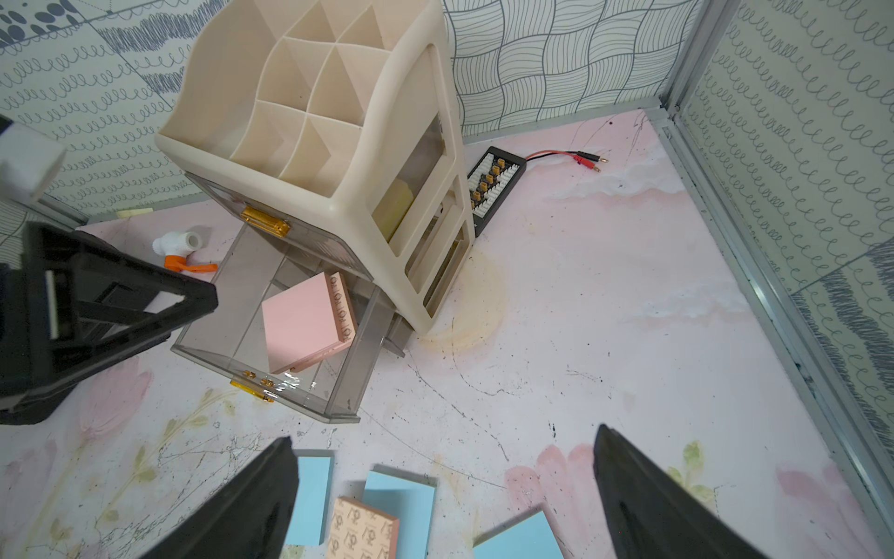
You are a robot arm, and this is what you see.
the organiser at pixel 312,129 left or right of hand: left
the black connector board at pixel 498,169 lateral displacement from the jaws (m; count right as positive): +0.083
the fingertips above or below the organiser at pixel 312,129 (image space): below
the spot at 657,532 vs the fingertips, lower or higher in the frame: lower
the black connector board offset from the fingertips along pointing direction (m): 0.441
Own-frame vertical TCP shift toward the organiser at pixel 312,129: up
